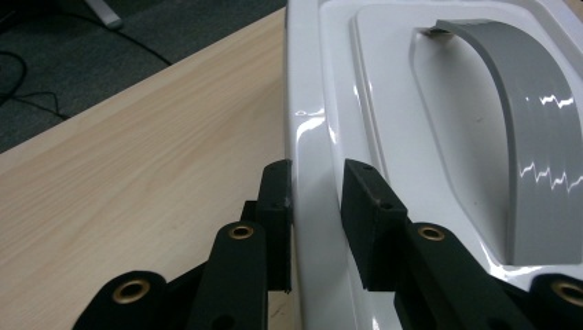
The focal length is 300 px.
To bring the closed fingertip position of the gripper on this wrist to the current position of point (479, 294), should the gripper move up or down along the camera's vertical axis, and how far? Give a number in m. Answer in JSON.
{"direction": "down", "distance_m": 0.017}

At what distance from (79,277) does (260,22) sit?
12.56 inches

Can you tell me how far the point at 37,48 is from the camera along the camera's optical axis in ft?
4.112

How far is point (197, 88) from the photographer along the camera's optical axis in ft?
1.008

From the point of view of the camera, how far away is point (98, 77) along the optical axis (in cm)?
118.6

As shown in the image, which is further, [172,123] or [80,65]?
[80,65]

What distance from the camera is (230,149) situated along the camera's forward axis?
273mm

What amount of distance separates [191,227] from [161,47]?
4.228 feet

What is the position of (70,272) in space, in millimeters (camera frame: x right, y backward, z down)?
(-160, -215, 79)

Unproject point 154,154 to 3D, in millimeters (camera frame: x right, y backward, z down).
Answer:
(-122, -267, -9)

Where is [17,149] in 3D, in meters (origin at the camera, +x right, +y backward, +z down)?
(-0.243, -0.263, -0.014)

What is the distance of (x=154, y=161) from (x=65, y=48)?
54.88 inches

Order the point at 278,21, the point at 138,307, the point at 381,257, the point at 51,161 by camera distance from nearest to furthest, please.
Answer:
1. the point at 138,307
2. the point at 381,257
3. the point at 51,161
4. the point at 278,21

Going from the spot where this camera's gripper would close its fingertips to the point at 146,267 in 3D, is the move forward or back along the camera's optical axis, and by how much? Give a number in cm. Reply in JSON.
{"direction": "forward", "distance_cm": 10.7}

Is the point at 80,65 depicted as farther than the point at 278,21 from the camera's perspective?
Yes

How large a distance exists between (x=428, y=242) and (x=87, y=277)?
0.786 ft

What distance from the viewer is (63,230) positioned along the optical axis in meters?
0.230

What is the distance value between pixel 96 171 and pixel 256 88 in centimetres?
16.6

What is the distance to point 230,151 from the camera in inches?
10.67

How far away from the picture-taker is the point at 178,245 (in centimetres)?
22.8

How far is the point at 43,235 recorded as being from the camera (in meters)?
0.227

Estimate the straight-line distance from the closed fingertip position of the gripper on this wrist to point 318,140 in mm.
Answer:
16

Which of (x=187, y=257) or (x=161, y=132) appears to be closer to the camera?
(x=187, y=257)

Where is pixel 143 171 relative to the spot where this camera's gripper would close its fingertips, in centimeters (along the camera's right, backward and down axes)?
(-13.8, -14.6, -0.1)

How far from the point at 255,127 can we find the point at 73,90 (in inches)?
47.64

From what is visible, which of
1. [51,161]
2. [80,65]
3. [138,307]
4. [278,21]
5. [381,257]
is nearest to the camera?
[138,307]

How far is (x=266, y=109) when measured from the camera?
29.8 cm
